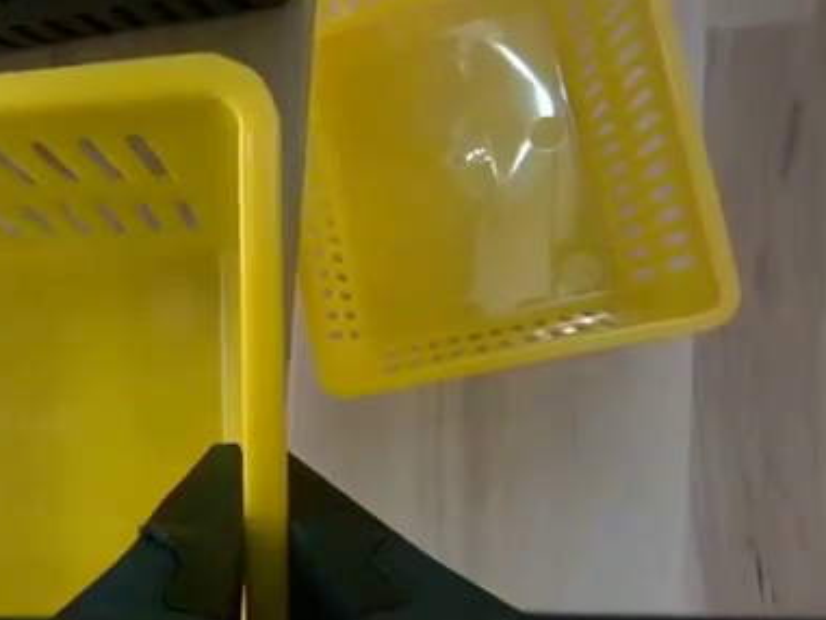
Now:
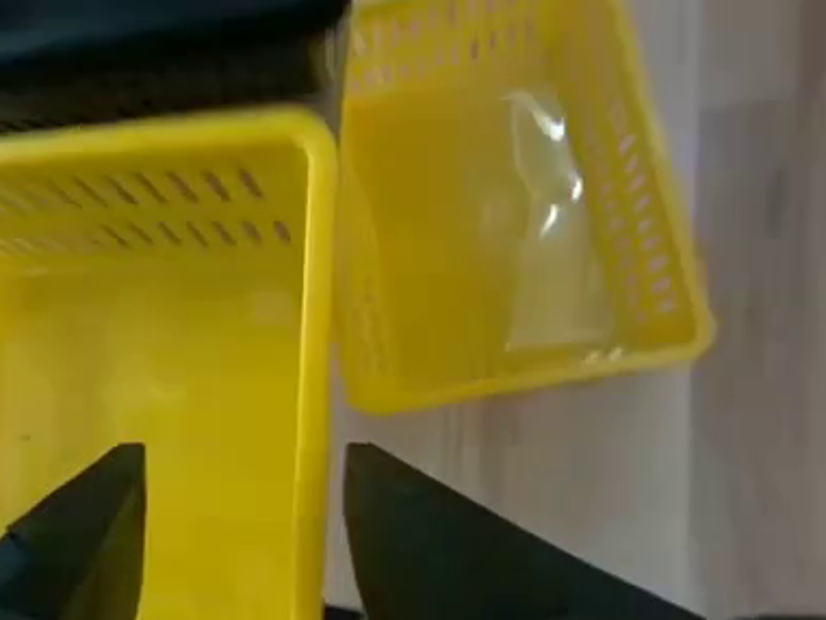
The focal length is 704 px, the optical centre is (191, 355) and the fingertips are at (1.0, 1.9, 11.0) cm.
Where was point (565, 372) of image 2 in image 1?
[560, 344]
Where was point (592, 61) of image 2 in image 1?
out of view
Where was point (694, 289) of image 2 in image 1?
[717, 246]
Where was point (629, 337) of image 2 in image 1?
[635, 302]
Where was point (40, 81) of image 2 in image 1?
out of view
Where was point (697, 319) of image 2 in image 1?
[720, 282]
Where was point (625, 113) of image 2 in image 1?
[632, 38]
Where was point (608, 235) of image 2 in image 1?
[606, 183]
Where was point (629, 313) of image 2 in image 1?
[633, 274]
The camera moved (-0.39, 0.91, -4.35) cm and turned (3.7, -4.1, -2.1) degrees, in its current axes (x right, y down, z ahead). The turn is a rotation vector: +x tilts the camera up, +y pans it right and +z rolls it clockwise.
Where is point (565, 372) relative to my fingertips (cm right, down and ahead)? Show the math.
Same point in image 1: (560, 344)
Lens distortion: small
With the camera's turn undone = (560, 344) rotated by (-3.7, 4.1, 2.1) degrees = (627, 405)
Disparity in x = 627 − 565 = 62 px
Pixels from centre = 627 − 191 = 436 px
Depth = (focal length × move right − pixels from centre × move ahead) / disparity = (704 × (-0.39) − 436 × (-4.35)) / 62 = (-274.56 − (-1896.6)) / 62 = 1622.04 / 62 = 26.2 cm
Right of the camera = (x − centre x) × depth / focal length = (565 − 191) × 26.2 / 704 = 13.9 cm
Down from the camera = (y − centre y) × depth / focal length = (372 − 355) × 26.2 / 704 = 0.6 cm
From the fingertips = (right, down, depth) − fingertips = (13.9, 0.6, 26.2) − (1.0, 1.9, 11.0) = (12.9, -1.3, 15.2) cm
If I closed now, would that point be between the fingertips? no
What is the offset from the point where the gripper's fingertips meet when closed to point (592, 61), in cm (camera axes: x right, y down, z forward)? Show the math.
Same point in image 1: out of view, so can't triangulate
Estimated depth ≈ 26.2 cm
Right of the camera ≈ 15.2 cm
Down from the camera ≈ -11.1 cm
From the fingertips = (right, down, depth) − fingertips = (15.2, -11.1, 26.2) − (1.0, 1.9, 11.0) = (14.2, -13.0, 15.2) cm
If I closed now, would that point be between the fingertips? no
